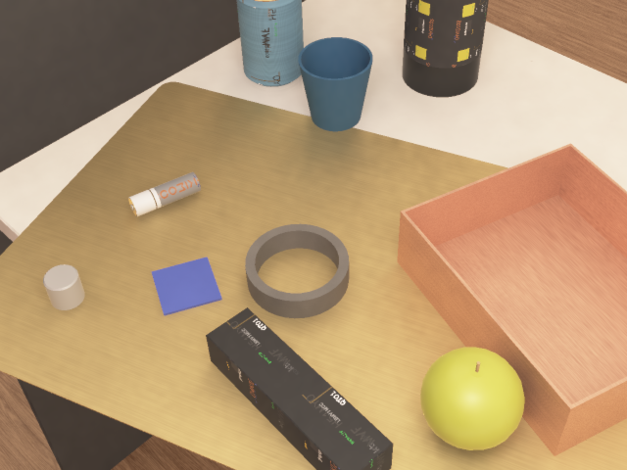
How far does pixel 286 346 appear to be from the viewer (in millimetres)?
684

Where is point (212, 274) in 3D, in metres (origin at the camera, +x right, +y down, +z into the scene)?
(-0.094, 0.037, 0.786)

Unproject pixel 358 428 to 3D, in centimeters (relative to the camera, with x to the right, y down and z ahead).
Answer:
(3.3, 14.3, 63.1)

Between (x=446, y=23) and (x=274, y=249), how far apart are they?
0.310 meters

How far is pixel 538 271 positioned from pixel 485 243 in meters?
0.056

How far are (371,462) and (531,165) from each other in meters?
0.330

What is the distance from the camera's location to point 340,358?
2.363ft

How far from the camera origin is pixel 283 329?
743 millimetres

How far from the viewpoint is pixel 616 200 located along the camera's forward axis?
2.524 ft

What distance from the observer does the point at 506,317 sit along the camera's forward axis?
0.742 meters

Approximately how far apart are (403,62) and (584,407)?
498 millimetres

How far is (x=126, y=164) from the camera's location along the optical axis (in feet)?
2.959

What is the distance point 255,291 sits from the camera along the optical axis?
0.753m

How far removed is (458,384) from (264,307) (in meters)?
0.209

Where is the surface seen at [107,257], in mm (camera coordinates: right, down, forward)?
(-197, 21, 809)

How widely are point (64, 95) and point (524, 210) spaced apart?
583mm

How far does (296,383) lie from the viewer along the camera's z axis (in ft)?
2.163

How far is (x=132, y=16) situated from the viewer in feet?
3.526
